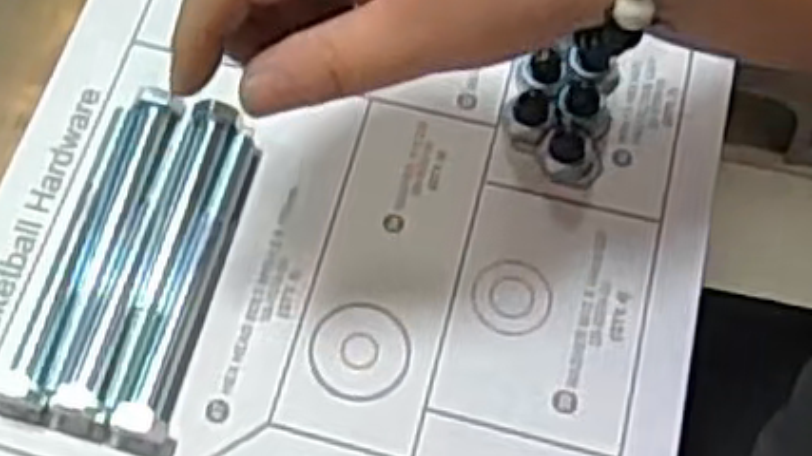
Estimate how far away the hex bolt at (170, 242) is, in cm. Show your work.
Endpoints: (228, 104), (116, 423)
Actual size ≈ 10.5 cm
Size in the image = √((228 - 116)² + (423 - 104)²) = 338 px
Focal length ≈ 1240 px
Distance from the camera = focal length · actual size / size in the image = 1240 · 10.5 / 338 = 38.5 cm
